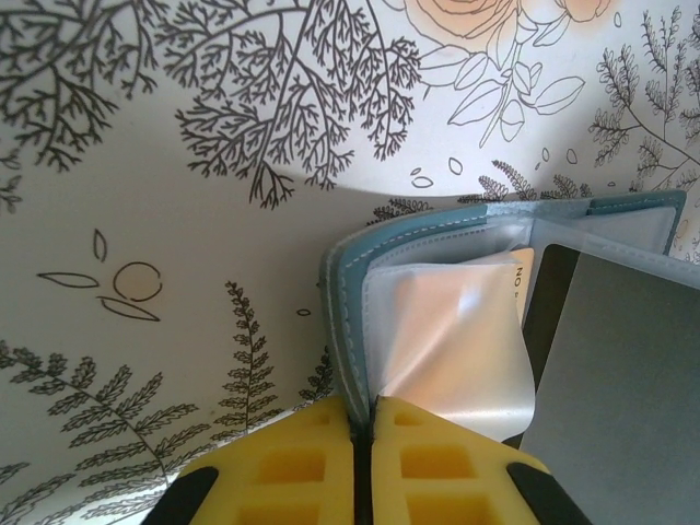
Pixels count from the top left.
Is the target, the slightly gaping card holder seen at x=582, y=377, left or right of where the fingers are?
right
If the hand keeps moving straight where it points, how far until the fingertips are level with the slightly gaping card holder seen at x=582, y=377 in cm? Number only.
1.9
